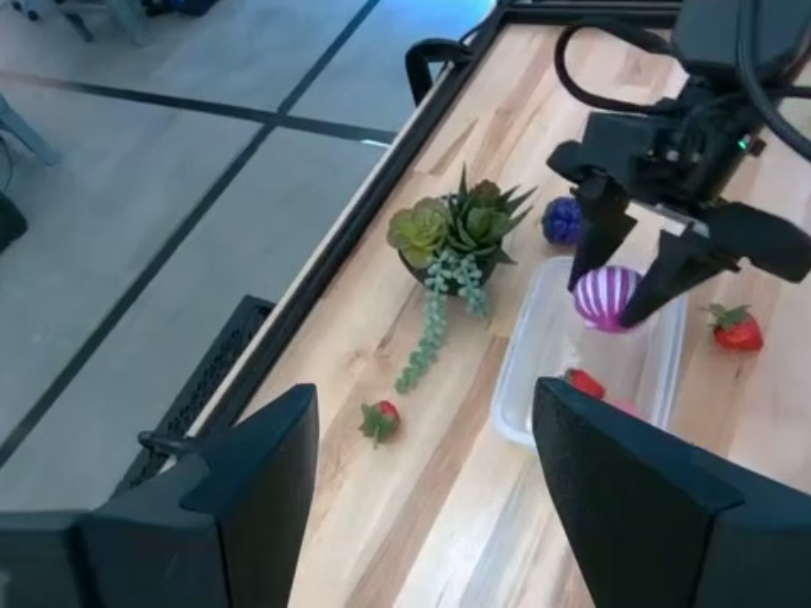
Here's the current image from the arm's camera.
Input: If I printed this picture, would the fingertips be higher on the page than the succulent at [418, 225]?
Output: No.
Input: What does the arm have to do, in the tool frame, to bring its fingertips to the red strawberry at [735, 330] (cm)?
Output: Move 27.7 centimetres to the right, 10.7 centimetres down and 30.3 centimetres forward.
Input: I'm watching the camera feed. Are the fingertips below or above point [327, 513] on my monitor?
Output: The fingertips appear above point [327, 513] in the photo.
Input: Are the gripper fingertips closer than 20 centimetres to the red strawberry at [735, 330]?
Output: No.
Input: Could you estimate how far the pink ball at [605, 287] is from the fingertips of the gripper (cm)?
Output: Close to 32.5 centimetres.
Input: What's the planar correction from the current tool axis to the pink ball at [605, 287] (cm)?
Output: To center the pink ball at [605, 287] on the tool axis, the gripper moves 15.6 centimetres to the right and 6.4 centimetres down.
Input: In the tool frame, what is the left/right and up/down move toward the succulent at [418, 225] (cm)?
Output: The alignment correction needed for the succulent at [418, 225] in the gripper's own frame is 3.1 centimetres to the right and 4.6 centimetres down.
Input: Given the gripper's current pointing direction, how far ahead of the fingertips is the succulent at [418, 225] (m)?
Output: Still 0.415 metres.
